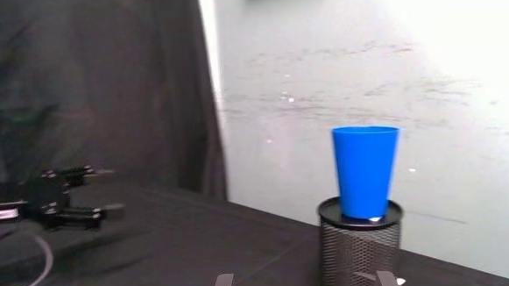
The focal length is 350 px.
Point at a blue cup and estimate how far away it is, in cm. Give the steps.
Pixel: (364, 149)
Opposite edges: (337, 173), (392, 173)
Size in the image = 392 − 337 = 55 px
Actual size ≈ 4.9 cm
Distance from the camera = focal length × actual size / size in the image = 350 × 4.9 / 55 = 31.2 cm
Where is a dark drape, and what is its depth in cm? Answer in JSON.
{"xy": [106, 88], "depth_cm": 84.5}
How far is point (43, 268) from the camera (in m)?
0.450
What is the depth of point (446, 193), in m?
0.670
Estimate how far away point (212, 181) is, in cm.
108.9
